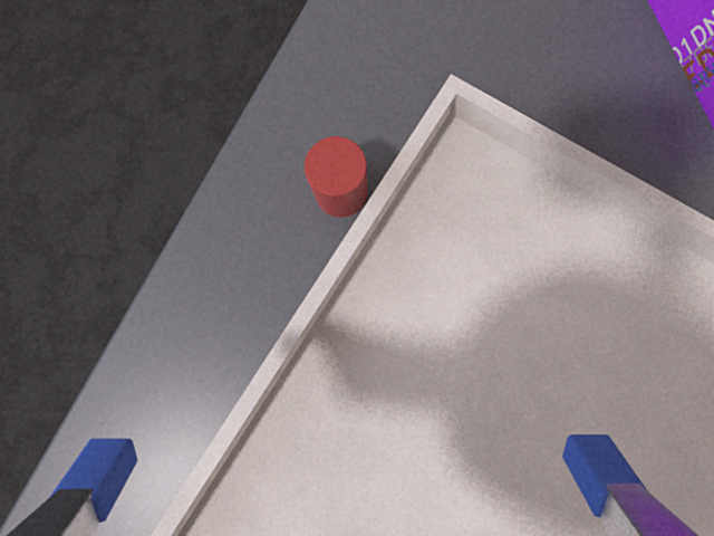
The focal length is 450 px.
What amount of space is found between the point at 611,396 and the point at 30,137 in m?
1.47

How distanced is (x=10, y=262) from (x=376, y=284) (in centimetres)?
132.5

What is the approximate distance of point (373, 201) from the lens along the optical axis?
6.44 inches

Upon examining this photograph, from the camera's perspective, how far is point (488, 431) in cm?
16.5

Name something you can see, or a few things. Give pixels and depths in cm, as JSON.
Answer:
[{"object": "cylinder", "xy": [337, 175], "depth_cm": 15.4}]

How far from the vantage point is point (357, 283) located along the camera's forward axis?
175mm

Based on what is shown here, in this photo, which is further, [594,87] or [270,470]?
[594,87]

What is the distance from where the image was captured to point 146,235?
3.753 feet

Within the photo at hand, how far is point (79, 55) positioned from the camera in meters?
1.22

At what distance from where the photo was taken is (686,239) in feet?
0.55

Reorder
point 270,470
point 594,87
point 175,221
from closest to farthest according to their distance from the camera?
point 270,470 → point 594,87 → point 175,221

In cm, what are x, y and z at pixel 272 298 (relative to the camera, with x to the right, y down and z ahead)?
(-3.4, 1.2, 17.8)

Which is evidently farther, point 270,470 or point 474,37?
point 474,37

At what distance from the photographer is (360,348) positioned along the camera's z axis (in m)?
0.17

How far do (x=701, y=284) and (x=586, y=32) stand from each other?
11.3 centimetres

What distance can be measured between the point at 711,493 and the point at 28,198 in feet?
4.72

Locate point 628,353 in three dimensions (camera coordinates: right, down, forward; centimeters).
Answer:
(10.2, 3.2, 16.7)

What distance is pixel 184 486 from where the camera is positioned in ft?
0.50
